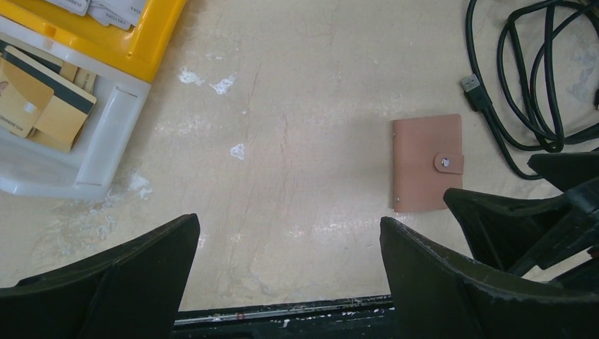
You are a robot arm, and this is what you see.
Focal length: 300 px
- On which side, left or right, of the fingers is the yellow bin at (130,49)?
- Left
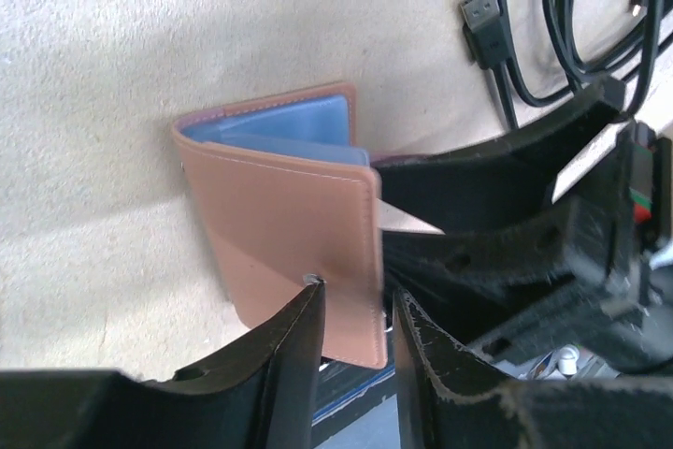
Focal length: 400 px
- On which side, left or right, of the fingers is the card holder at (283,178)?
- Left
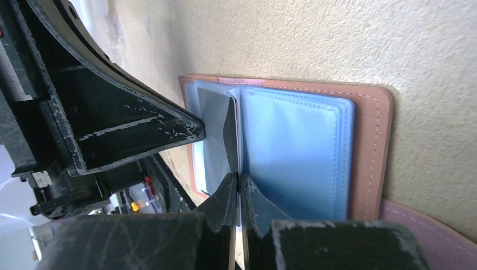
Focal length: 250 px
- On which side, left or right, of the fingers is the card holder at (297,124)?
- Right
